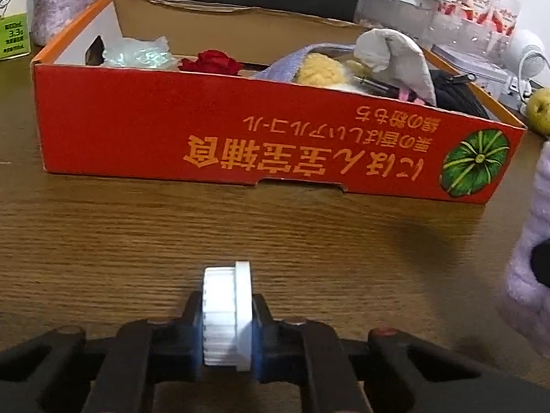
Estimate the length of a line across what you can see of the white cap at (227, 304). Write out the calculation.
Actual size ≈ 3.4 cm
Opposite edges: (227, 267), (227, 366)
Size in pixels = 366 - 267 = 99 px
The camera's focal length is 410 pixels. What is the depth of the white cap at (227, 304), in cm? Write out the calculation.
Distance = focal length × actual size / size in pixels = 410 × 3.4 / 99 = 14.1 cm
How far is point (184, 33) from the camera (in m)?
0.399
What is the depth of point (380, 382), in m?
0.081
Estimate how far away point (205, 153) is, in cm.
23.2
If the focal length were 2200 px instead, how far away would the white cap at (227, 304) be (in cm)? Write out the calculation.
Distance = focal length × actual size / size in pixels = 2200 × 3.4 / 99 = 75.6 cm
